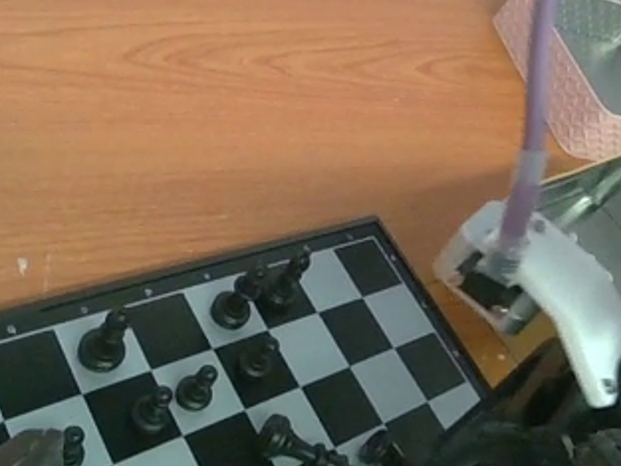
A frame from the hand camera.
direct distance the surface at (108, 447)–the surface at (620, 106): 590 mm
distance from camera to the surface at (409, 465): 363 mm
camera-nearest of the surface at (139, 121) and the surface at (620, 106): the surface at (139, 121)
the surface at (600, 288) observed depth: 291 mm
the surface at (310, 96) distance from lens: 524 mm
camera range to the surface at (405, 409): 383 mm
